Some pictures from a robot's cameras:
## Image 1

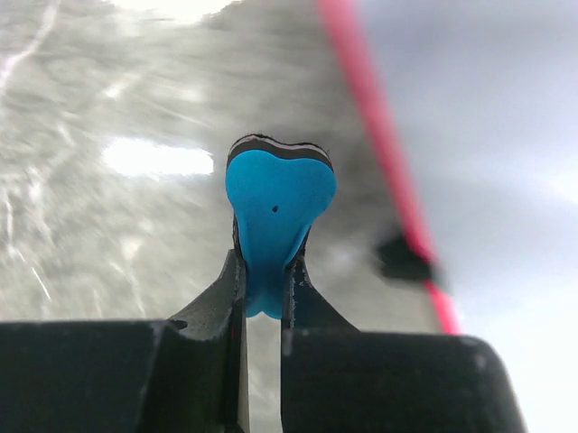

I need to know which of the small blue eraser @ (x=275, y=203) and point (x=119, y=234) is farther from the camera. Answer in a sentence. My answer is point (x=119, y=234).
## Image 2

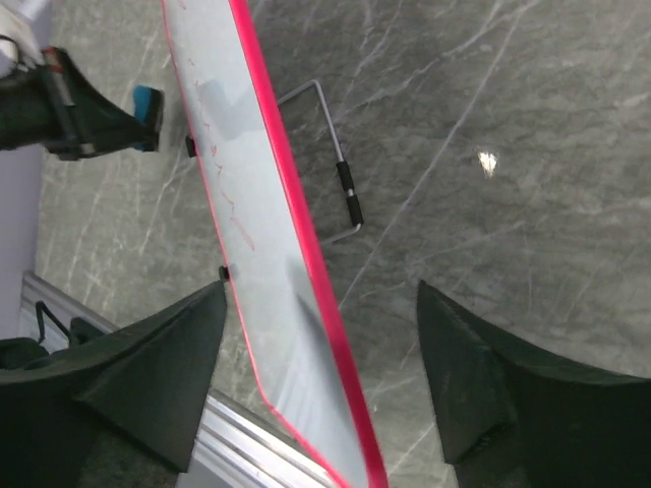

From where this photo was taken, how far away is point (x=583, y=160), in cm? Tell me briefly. About 27.0 cm.
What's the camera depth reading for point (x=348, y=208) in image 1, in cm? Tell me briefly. Close to 17.8 cm.
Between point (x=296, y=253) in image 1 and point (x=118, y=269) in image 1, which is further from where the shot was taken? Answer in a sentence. Point (x=118, y=269) in image 1 is more distant.
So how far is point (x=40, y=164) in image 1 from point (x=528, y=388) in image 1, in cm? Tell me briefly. 30.7 cm or so.
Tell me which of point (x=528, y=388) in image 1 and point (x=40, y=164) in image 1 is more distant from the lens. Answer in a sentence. I think point (x=528, y=388) in image 1.
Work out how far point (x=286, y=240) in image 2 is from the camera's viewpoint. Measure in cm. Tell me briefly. Roughly 15.4 cm.
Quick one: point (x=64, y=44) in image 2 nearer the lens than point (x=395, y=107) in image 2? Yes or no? No
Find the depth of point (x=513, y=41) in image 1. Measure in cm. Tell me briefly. 14.6 cm, roughly.
